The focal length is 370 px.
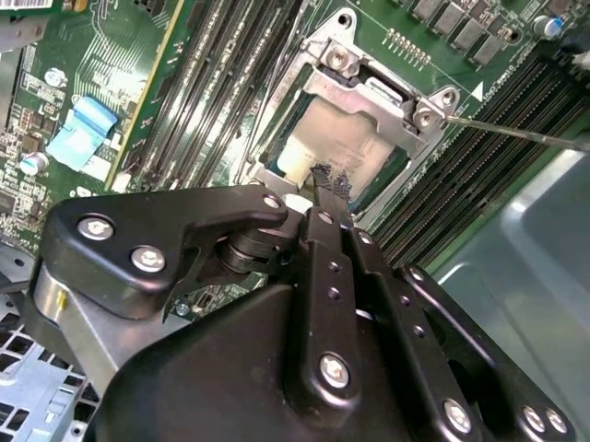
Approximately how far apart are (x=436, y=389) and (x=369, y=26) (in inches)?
5.21

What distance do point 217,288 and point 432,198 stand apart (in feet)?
0.42

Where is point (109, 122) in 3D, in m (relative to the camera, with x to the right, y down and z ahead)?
(-0.082, -0.043, 0.161)

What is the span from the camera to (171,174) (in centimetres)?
17.4

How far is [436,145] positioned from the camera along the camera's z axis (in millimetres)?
168

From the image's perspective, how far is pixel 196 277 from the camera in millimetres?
100

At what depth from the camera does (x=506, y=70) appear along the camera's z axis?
152 millimetres

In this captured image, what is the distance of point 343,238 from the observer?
12.6 centimetres

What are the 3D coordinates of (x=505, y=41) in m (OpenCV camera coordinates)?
(0.086, -0.072, 0.147)

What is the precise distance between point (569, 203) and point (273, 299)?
152 mm

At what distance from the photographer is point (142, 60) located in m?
0.15

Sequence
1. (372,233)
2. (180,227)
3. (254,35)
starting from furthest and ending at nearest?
(372,233) → (254,35) → (180,227)

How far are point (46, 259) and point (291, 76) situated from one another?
0.387 ft

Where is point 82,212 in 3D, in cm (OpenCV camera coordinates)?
(-4.1, -0.1, 7.1)

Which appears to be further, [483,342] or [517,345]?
[517,345]

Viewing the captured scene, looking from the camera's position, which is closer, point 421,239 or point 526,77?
point 526,77

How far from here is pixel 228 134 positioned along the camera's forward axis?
16.6cm

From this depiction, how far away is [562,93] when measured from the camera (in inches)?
6.05

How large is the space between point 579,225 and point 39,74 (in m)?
0.24

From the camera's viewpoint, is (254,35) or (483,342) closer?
(483,342)

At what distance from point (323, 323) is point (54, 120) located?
0.16 metres

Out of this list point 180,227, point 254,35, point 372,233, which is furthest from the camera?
point 372,233

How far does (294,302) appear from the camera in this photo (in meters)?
0.08
